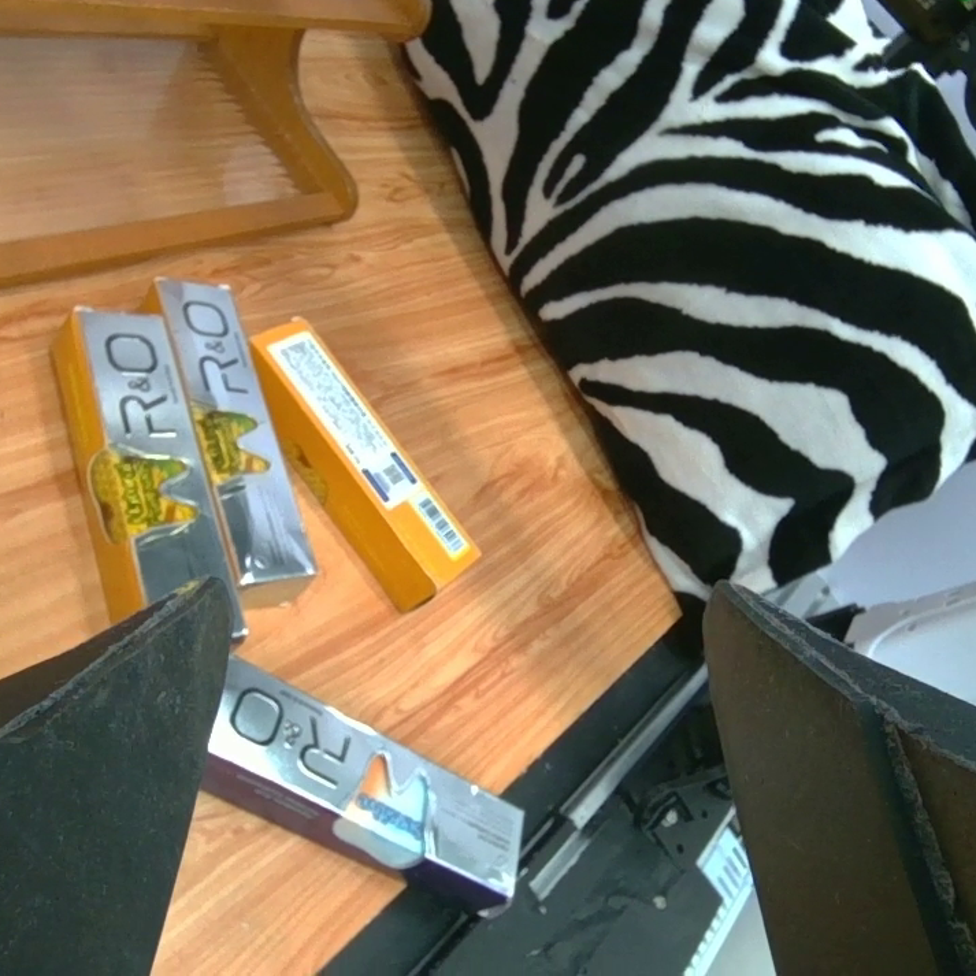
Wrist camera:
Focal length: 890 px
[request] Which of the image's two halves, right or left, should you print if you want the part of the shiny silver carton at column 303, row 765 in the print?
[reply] Left
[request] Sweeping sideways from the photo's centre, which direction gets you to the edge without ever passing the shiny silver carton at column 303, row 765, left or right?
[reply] Right
